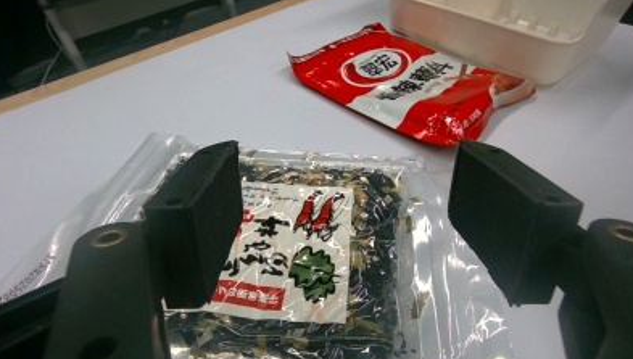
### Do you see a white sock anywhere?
Nope.

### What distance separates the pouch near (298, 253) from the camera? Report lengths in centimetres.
20.9

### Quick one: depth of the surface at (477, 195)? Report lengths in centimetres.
9.2

